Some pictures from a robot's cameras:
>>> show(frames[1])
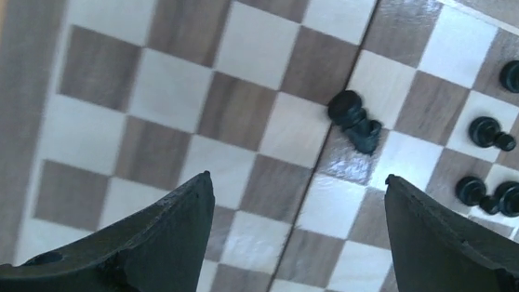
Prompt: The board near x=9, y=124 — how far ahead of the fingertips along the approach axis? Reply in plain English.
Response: Along the gripper's pointing direction, the board near x=9, y=124 lies ahead of the fingertips by 3.1 cm.

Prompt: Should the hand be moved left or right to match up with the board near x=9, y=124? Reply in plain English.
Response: In this image, the board near x=9, y=124 sits on the gripper's left.

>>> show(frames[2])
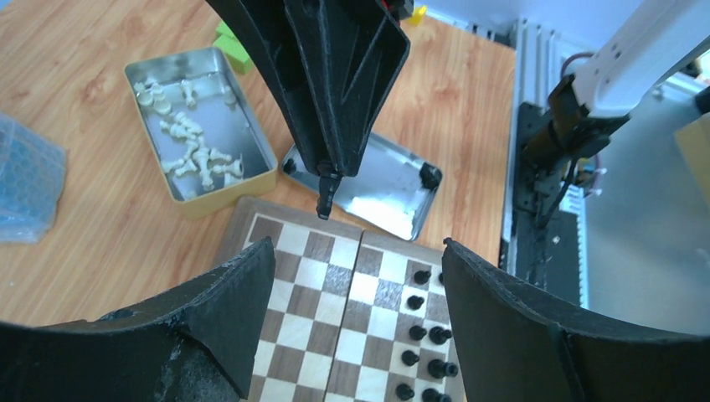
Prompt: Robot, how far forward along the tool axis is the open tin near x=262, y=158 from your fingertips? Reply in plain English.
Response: Looking down the gripper's axis, the fingertips are behind the open tin near x=262, y=158 by 24.8 cm.

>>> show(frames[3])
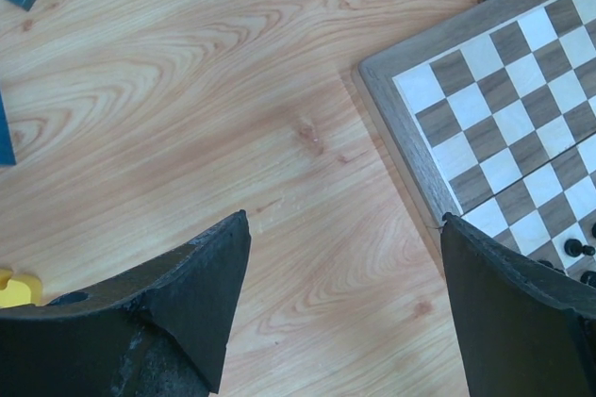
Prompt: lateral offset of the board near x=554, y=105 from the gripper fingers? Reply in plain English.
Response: The arm's lateral step to align the jaws with the board near x=554, y=105 is 17.7 cm to the right.

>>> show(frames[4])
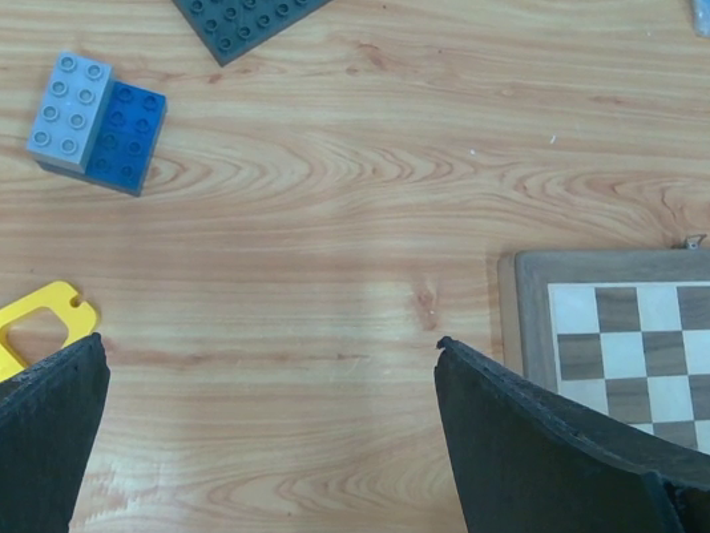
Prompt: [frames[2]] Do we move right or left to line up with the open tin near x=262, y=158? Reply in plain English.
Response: To line up with the open tin near x=262, y=158, the gripper must shift left.

